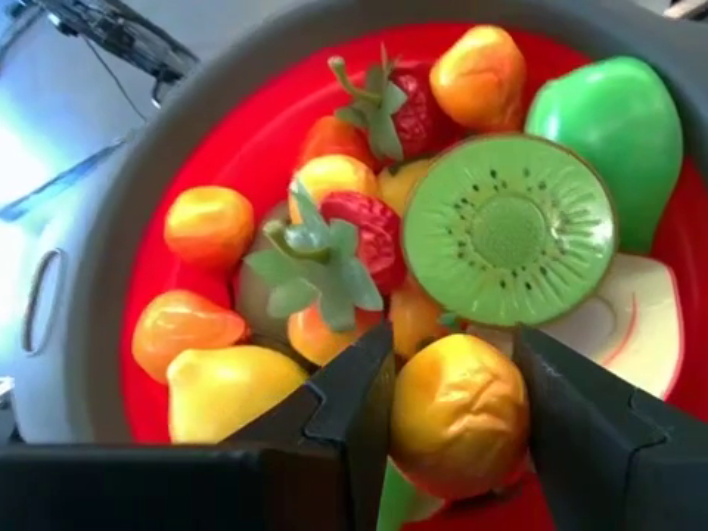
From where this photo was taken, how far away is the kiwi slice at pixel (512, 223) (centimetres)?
Roughly 11.4 centimetres from the viewpoint.

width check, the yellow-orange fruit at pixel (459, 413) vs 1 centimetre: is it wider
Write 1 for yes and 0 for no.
1

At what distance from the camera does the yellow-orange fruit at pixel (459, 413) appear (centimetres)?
The camera is 8.4 centimetres from the yellow-orange fruit at pixel (459, 413).

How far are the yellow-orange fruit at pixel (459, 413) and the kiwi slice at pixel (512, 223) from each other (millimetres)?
Around 49 millimetres.

